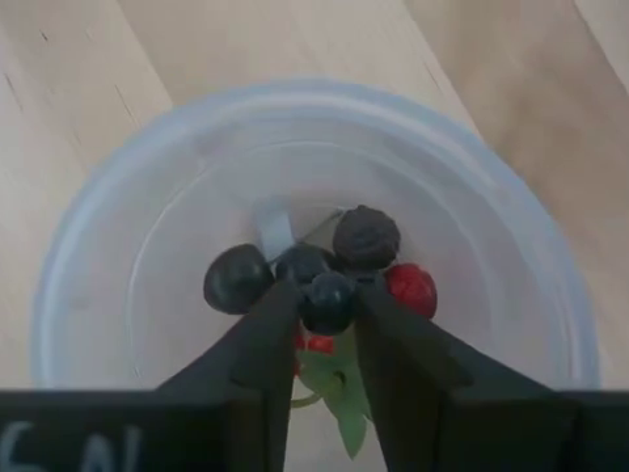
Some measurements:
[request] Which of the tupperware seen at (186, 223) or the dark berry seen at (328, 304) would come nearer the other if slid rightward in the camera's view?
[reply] the tupperware
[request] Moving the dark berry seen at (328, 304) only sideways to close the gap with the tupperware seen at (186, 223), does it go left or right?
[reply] left
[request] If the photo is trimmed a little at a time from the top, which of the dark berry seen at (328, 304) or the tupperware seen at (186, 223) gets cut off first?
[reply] the tupperware
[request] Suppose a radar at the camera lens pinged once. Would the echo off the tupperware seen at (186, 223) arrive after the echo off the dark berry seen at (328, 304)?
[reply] yes
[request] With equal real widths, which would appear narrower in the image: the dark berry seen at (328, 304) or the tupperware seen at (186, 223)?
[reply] the tupperware
